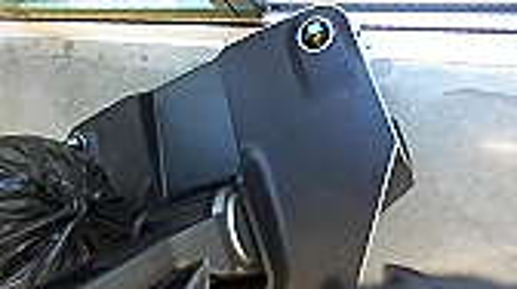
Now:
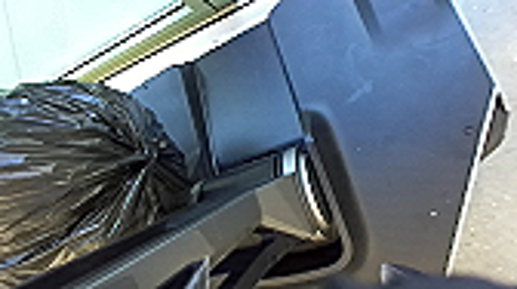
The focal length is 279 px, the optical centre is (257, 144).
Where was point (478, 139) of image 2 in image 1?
[380, 188]
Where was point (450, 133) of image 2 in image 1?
[359, 181]
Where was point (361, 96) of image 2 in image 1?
[290, 141]
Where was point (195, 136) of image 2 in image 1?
[148, 165]
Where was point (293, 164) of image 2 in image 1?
[222, 204]
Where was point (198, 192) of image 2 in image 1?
[142, 223]
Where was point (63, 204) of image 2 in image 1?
out of view
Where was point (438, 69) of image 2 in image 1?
[352, 123]
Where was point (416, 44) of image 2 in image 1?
[337, 99]
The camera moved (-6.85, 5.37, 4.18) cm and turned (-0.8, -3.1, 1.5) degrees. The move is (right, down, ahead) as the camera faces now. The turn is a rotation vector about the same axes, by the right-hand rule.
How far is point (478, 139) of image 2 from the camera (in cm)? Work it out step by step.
Match in image 1: (380, 188)
Lens distortion: small
Without the rotation = (380, 188) rotated by (0.8, 3.1, -1.5) degrees = (399, 182)
Shift in x = 399 - 478 = -79 px
Pixels from centre = 399 - 257 = 142 px
Depth = (focal length · move right - pixels from centre · move ahead) / shift = (279 · (-6.85) - 142 · 4.18) / (-79) = (-1911.15 - 593.56) / (-79) = -2504.71 / (-79) = 31.7 cm
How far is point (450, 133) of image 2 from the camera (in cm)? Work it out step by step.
Match in image 1: (359, 181)
Lens distortion: small
Without the rotation = (359, 181) rotated by (0.8, 3.1, -1.5) degrees = (377, 175)
Shift in x = 377 - 450 = -73 px
Pixels from centre = 377 - 257 = 120 px
Depth = (focal length · move right - pixels from centre · move ahead) / shift = (279 · (-6.85) - 120 · 4.18) / (-73) = (-1911.15 - 501.6) / (-73) = -2412.75 / (-73) = 33.1 cm
